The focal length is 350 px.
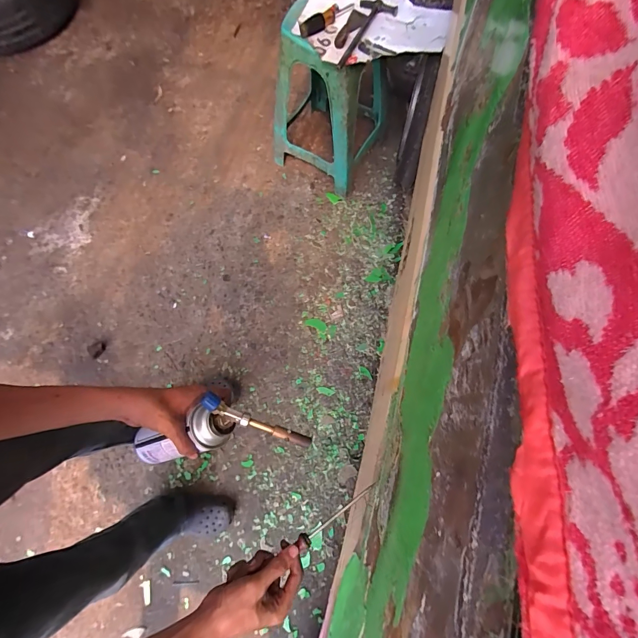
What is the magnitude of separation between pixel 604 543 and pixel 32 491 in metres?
1.41

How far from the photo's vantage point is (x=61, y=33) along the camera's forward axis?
1624 mm

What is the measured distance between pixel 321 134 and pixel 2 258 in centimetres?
126.2

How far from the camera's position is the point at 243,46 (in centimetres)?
152.2

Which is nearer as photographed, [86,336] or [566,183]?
[566,183]

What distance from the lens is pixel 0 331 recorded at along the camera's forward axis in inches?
47.69

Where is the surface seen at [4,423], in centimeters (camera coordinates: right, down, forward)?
(-32.8, 11.1, 37.0)

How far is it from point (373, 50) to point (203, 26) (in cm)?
107.6

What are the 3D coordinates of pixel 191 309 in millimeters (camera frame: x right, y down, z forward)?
(-438, -28, 1219)

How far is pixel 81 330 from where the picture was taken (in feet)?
3.90

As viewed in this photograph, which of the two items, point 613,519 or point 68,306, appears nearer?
point 613,519

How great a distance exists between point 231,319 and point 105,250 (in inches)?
20.94

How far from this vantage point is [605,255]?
0.16 m

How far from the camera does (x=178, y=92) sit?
1.48 m

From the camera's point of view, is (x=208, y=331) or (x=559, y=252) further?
(x=208, y=331)

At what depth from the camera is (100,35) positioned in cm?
158.9

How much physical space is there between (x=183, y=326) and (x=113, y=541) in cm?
67.9

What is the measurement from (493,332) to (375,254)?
105.2 cm

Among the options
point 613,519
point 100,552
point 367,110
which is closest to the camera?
point 613,519

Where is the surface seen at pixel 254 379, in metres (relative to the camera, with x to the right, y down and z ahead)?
(-0.212, 0.204, 1.149)

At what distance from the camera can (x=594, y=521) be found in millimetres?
130

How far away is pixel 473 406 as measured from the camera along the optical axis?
241 millimetres

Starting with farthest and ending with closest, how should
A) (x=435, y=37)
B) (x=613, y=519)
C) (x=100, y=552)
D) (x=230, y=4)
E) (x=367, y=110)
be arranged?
(x=230, y=4)
(x=367, y=110)
(x=435, y=37)
(x=100, y=552)
(x=613, y=519)
